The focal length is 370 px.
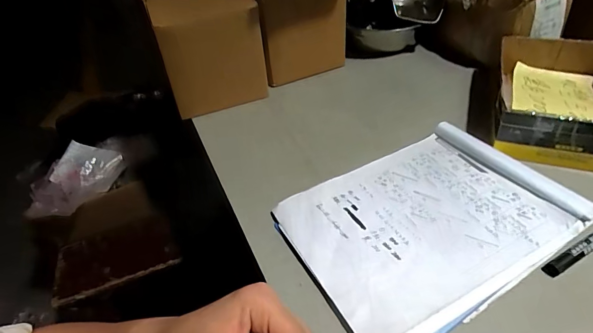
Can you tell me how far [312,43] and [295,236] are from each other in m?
0.571

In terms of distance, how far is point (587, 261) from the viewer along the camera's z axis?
0.379 metres

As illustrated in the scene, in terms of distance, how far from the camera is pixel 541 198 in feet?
1.435

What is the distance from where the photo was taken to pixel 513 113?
47.2 cm

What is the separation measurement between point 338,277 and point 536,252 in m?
0.212

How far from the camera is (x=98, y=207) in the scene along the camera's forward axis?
0.883 metres

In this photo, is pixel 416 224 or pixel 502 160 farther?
pixel 502 160

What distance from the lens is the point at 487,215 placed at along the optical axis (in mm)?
430

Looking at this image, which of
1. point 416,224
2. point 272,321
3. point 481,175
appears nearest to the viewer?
point 272,321

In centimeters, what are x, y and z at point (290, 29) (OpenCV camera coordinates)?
(-1.3, -29.9, 80.2)

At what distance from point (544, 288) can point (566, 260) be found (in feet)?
0.139

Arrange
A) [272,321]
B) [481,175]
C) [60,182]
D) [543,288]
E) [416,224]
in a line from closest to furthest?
[272,321], [543,288], [416,224], [481,175], [60,182]

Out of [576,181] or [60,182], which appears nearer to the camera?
[576,181]

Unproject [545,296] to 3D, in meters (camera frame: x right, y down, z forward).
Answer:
(0.246, 0.128, 0.361)

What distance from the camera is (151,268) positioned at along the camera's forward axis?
2.504ft

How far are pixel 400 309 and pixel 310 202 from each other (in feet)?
0.545

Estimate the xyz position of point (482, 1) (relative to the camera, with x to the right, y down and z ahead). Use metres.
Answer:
(0.326, -0.288, 0.640)

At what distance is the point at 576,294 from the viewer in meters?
0.359

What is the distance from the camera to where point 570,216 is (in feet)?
1.354

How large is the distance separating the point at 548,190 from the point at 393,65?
0.425 metres

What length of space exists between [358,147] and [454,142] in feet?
1.014

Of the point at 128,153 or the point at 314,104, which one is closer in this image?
the point at 314,104

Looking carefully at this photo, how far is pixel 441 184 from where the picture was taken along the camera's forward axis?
1.559 feet
